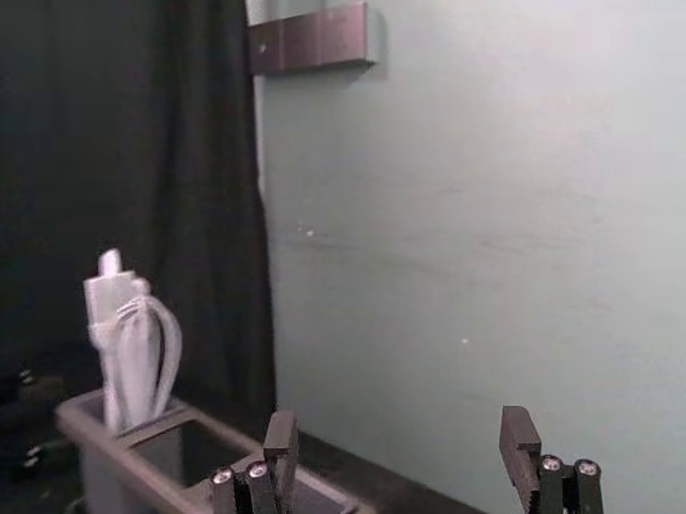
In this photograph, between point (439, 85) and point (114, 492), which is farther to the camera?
point (439, 85)

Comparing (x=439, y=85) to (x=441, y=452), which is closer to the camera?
(x=439, y=85)

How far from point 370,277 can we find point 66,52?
1.970 ft

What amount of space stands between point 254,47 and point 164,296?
491 mm

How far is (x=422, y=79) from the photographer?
75.6 cm

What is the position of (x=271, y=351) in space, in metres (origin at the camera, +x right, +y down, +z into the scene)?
(-0.146, 0.193, 1.059)

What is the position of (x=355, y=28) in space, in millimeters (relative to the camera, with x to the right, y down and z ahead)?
(19, -350, 763)

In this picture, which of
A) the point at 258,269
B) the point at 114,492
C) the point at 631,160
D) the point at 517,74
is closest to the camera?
the point at 114,492

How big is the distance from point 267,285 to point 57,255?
37.0cm

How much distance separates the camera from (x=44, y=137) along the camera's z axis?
0.80m

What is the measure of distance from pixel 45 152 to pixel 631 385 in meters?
0.92

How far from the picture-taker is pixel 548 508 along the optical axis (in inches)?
4.76

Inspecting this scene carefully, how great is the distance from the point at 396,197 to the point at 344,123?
161 millimetres

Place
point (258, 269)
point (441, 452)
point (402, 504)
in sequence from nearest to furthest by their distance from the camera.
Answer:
point (402, 504), point (441, 452), point (258, 269)

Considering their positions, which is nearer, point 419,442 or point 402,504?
point 402,504

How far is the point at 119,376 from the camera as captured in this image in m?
0.37

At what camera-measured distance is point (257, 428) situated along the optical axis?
2.339 feet

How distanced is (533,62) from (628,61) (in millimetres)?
116

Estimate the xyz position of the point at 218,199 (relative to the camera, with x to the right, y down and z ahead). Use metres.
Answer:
(-0.233, -0.110, 0.962)

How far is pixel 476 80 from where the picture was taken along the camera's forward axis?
704 millimetres

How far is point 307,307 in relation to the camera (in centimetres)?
99.2

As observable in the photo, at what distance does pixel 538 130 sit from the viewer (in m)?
0.67

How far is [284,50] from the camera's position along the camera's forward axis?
2.842 feet
